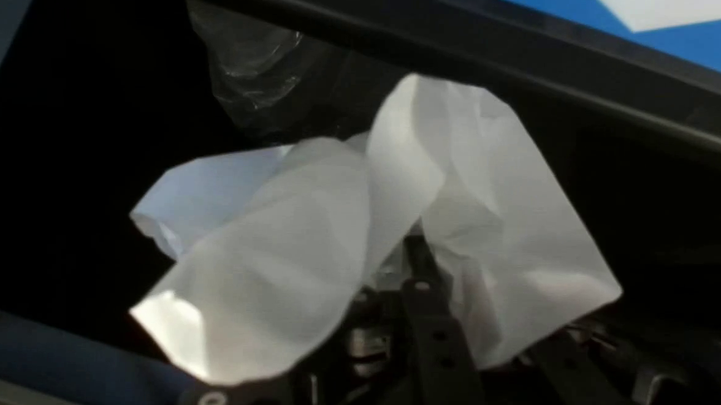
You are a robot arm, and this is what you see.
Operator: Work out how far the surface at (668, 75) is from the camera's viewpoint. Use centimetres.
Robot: 15.5
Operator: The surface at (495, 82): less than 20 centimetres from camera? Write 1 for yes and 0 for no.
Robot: 1
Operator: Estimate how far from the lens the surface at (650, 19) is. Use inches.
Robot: 6.1
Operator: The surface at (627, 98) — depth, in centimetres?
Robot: 15.3
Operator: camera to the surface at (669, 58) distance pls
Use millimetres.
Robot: 155
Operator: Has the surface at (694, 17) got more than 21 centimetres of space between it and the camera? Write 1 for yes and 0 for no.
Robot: 0
